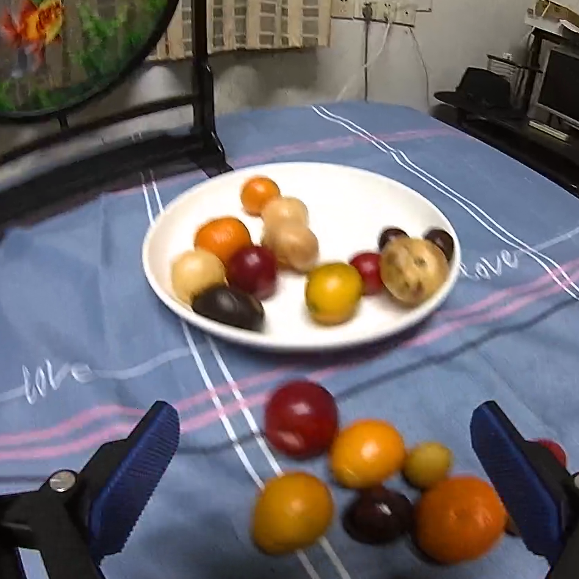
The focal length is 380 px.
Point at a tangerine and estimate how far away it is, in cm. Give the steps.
Pixel: (260, 190)
Opposite edges: (243, 207), (271, 180)
Size in pixels = sqrt((271 - 243)**2 + (207 - 180)**2) = 39 px
True size ~ 3.7 cm
Distance from the camera = focal length * true size / size in pixels = 380 * 3.7 / 39 = 36.1 cm
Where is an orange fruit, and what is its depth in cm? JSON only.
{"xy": [460, 518], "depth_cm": 13.9}
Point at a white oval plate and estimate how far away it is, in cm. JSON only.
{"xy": [352, 204], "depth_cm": 37.0}
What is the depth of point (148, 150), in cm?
38.9
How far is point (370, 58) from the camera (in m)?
1.07
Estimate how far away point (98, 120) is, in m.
0.33
